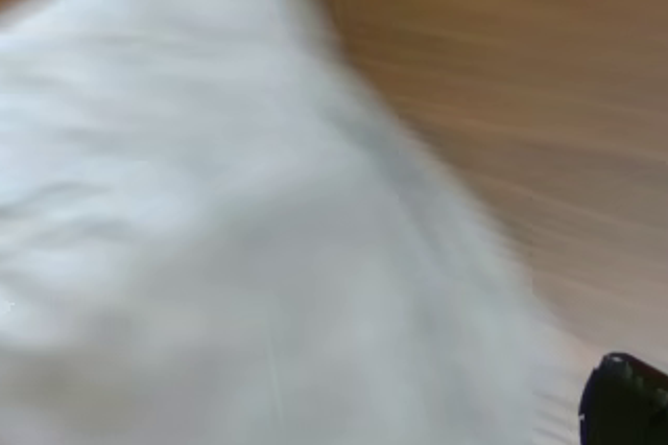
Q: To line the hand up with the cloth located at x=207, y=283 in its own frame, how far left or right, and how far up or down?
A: Move 27mm left and 126mm down.
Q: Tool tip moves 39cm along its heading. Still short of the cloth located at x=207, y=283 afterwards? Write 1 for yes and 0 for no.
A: 0
